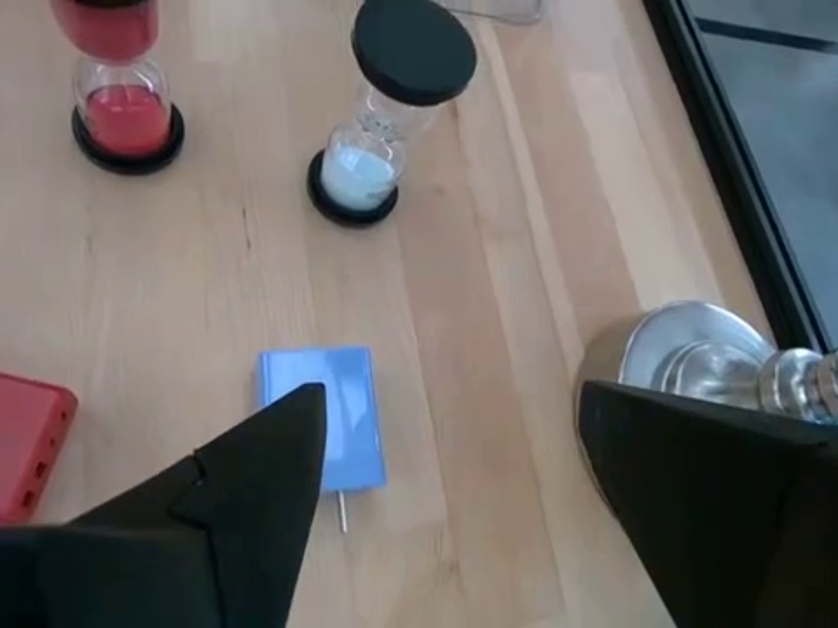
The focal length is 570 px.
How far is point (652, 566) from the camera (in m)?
0.083
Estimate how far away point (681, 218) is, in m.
0.367
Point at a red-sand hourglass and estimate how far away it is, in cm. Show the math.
Pixel: (128, 124)
Edge pixels: (75, 91), (163, 76)
Apparent size = sqrt((163 - 75)^2 + (91 - 76)^2) = 89 px
True size: about 3.5 cm
Depth = focal length * true size / apparent size = 570 * 3.5 / 89 = 22.4 cm
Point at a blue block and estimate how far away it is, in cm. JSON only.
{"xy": [337, 367], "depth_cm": 22.5}
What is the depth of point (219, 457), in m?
0.073
